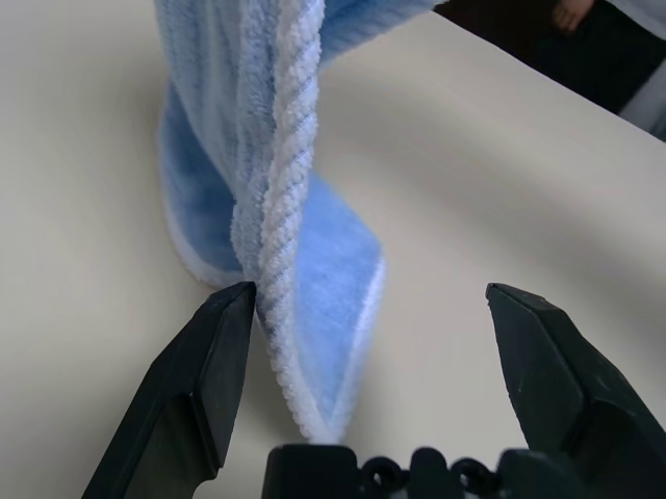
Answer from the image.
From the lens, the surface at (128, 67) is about 278 mm away.
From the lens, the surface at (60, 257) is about 179 mm away.
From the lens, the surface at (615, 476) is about 70 mm away.
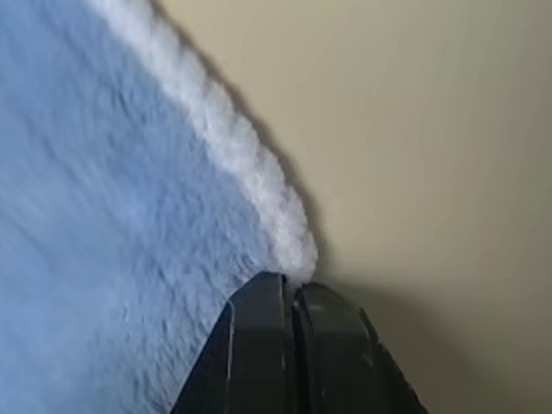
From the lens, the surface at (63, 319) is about 128 mm away.
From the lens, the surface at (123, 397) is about 128 mm away.
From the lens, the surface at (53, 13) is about 128 mm away.
